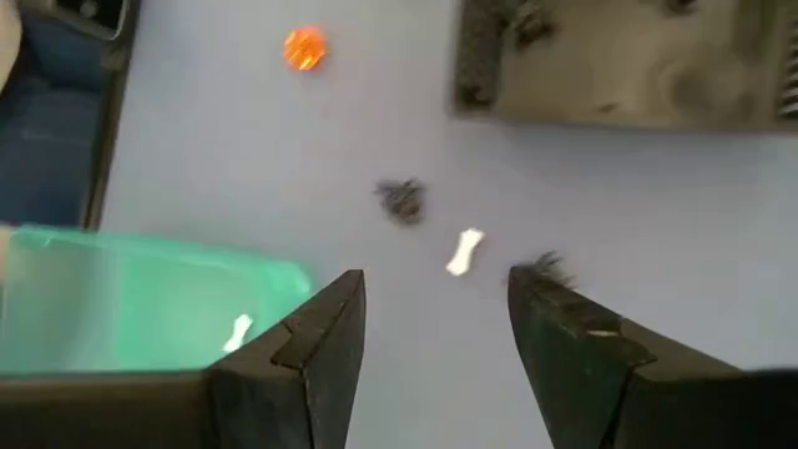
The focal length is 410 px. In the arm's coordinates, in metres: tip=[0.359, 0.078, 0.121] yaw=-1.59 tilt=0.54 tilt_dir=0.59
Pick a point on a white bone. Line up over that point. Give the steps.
White bone: pixel (458, 267)
Going straight down, the gripper lands at: (486, 274)
Error right in the picture ≈ -0.015 m
Error up in the picture ≈ 0.004 m
Picture right, in the arm's axes = (cos(yaw), sin(yaw)) = (cos(-1.59), sin(-1.59)) = (-0.019, -1.000)
Picture up, in the arm's axes = (-sin(yaw), cos(yaw)) = (1.000, -0.019)
Move = error right × picture right + error up × picture up = -0.015 × (-0.019, -1.000) + 0.004 × (1.000, -0.019) = (0.004, 0.015) m
New position = tip + move = (0.359, 0.078) + (0.004, 0.015) = (0.363, 0.093) m
Distance to move = √(0.004² + 0.015²) = 0.016 m
Lined up already (within 0.02 m)? 0.016 < 0.02, so yes
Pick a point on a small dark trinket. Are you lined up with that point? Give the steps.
Small dark trinket: pixel (400, 192)
Going straight down, the gripper lands at: (486, 274)
Error right in the picture ≈ -0.048 m
Error up in the picture ≈ 0.046 m
Picture right, in the arm's axes = (cos(yaw), sin(yaw)) = (cos(-1.59), sin(-1.59)) = (-0.019, -1.000)
Picture up, in the arm's axes = (-sin(yaw), cos(yaw)) = (1.000, -0.019)
Move = error right × picture right + error up × picture up = -0.048 × (-0.019, -1.000) + 0.046 × (1.000, -0.019) = (0.047, 0.047) m
New position = tip + move = (0.359, 0.078) + (0.047, 0.047) = (0.406, 0.125) m
Distance to move = √(0.047² + 0.047²) = 0.066 m
Lined up (within 0.02 m)? 0.066 ≥ 0.02, so no
